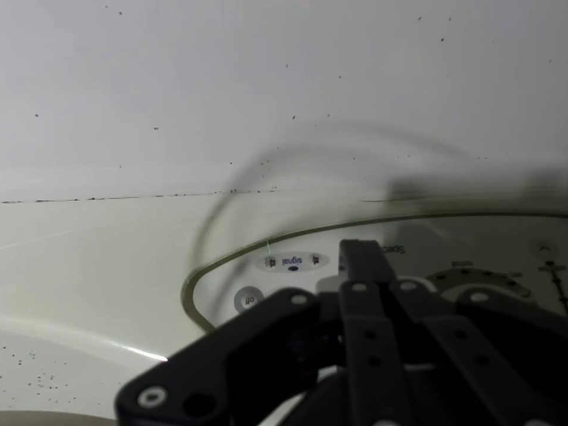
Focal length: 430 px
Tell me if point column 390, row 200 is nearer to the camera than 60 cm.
Yes

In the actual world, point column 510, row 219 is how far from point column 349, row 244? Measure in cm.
19.8 cm

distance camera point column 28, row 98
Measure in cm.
25.1 cm

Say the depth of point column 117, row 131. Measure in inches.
10.5 in

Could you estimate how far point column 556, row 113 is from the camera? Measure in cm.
29.0 cm

